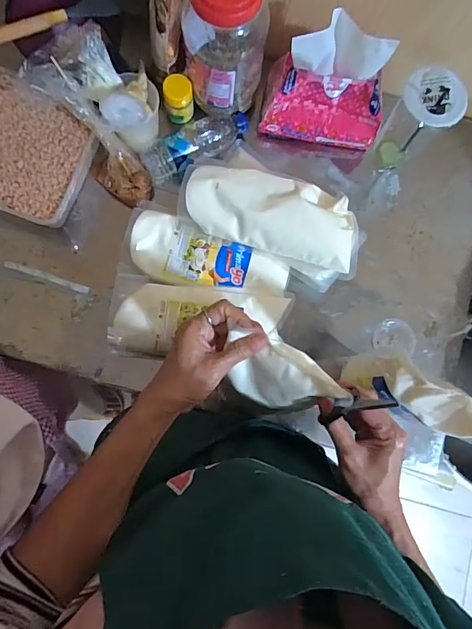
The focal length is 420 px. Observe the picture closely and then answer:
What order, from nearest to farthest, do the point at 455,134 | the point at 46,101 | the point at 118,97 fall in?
1. the point at 118,97
2. the point at 46,101
3. the point at 455,134

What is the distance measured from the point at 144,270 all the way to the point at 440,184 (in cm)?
51.0

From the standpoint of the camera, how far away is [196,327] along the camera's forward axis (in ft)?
1.294

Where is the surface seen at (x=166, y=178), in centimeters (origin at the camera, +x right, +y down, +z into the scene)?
(-11.3, -22.0, 67.2)

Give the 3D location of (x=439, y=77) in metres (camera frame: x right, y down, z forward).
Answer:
(0.277, -0.322, 0.564)

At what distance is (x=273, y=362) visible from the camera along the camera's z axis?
401 mm

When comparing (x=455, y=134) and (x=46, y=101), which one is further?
(x=455, y=134)

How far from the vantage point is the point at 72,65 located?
573 mm

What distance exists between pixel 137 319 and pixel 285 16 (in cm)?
50.1

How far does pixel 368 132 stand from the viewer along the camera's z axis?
0.654 m

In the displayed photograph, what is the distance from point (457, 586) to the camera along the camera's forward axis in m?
1.279

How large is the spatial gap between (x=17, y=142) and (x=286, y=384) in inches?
20.05

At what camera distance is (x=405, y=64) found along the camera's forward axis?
0.657 meters

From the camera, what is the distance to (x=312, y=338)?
26.48 inches

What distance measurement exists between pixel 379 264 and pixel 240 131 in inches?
12.37

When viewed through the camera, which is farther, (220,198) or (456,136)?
(456,136)

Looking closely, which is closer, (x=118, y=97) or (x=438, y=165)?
(x=118, y=97)

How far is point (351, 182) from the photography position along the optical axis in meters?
0.691

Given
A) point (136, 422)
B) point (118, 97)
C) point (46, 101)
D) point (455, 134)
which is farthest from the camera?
point (455, 134)

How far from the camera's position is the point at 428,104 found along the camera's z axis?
1.876ft

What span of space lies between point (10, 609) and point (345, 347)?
1.688 ft

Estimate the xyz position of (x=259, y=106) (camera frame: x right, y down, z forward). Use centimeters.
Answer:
(4.0, -35.1, 70.0)

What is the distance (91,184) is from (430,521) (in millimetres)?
1394
